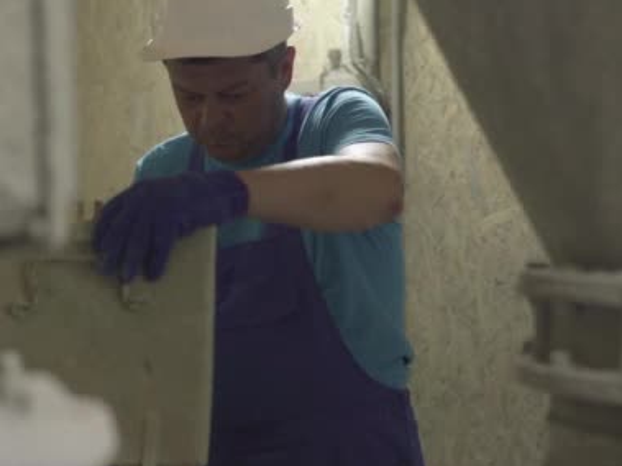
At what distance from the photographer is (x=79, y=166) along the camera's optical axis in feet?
9.94

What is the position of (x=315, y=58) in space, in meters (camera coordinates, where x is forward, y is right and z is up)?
(2.90, 0.01, 0.49)

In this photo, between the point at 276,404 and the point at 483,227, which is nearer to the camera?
the point at 276,404

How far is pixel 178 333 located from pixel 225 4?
64cm

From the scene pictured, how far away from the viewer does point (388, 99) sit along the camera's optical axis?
9.10 feet

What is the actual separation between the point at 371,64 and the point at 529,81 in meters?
1.67

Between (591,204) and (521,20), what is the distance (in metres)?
0.21

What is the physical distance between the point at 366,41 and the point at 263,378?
1.34 meters

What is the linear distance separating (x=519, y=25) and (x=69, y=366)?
0.71 metres

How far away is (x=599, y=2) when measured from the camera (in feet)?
3.50

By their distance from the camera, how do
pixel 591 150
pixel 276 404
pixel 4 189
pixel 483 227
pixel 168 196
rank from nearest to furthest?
pixel 4 189
pixel 591 150
pixel 168 196
pixel 276 404
pixel 483 227

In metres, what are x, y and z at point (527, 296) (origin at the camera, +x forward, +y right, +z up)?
(1.21, 0.25, -0.07)

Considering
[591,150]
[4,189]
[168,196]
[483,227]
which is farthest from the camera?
[483,227]

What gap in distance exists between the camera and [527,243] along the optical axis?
247 cm

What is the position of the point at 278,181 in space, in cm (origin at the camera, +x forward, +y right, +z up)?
(144, -5, 7)

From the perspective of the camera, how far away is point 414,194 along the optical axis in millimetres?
2756

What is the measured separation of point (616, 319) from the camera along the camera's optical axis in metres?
1.12

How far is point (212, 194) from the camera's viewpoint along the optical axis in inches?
53.6

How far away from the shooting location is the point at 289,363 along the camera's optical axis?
66.9 inches

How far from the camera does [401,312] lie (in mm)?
1810

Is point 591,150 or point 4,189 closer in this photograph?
point 4,189

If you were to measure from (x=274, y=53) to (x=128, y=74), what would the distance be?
1305 millimetres

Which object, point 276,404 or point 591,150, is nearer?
point 591,150
